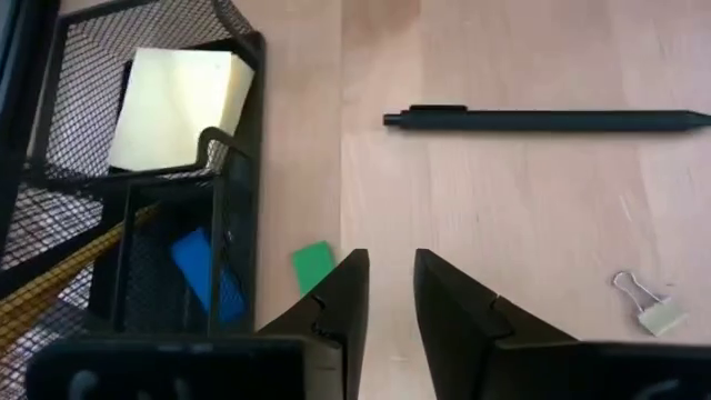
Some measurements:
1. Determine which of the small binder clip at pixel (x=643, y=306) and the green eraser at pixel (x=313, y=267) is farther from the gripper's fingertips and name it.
small binder clip
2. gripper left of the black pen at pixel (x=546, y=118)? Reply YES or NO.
YES.
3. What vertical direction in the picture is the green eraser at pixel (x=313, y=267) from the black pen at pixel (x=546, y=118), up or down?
down
